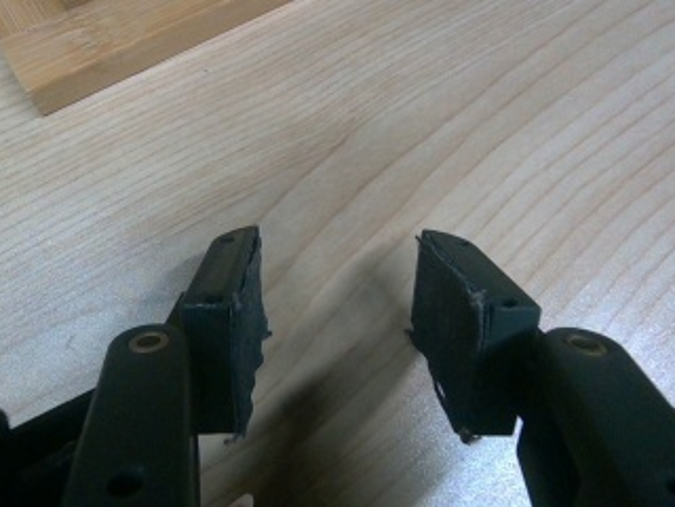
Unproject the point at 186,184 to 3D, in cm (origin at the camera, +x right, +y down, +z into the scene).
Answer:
(-4.0, -1.8, 11.9)

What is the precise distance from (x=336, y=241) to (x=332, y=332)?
24mm

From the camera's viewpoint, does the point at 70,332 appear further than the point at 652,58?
No

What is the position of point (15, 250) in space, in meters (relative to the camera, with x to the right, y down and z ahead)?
(-0.081, -0.001, 0.108)

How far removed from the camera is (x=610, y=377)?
64 mm

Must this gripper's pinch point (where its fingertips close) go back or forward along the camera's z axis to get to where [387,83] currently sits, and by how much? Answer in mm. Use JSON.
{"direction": "forward", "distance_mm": 25}

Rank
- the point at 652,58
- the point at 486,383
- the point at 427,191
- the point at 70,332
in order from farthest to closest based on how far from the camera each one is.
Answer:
the point at 652,58, the point at 427,191, the point at 70,332, the point at 486,383

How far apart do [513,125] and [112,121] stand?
0.115m

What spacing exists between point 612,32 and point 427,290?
0.411 feet

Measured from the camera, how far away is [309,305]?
0.112 meters

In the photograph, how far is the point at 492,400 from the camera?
0.249 ft

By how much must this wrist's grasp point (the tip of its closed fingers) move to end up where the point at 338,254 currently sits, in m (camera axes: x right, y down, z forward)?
(0.001, -0.007, 0.003)

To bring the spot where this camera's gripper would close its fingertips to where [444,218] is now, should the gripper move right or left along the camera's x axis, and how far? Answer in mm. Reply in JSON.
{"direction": "right", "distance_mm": 28}

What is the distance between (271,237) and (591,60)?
0.117 metres

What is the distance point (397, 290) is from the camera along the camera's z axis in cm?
11.6

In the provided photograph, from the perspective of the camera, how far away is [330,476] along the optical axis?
0.325ft

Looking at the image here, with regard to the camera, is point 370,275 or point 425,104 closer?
point 370,275

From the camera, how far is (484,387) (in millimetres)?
75

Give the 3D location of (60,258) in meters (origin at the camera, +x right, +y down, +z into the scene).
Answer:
(-0.069, 0.001, 0.108)

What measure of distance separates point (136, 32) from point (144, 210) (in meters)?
0.050

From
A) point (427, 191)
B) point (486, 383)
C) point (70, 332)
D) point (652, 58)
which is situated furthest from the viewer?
point (652, 58)

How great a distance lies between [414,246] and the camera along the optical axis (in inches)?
4.76

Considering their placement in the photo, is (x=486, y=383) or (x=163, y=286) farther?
(x=163, y=286)

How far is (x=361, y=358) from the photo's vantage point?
109 mm

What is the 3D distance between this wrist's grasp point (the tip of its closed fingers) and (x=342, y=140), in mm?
42

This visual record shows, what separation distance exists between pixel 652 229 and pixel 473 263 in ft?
0.257

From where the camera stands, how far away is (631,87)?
0.148 metres
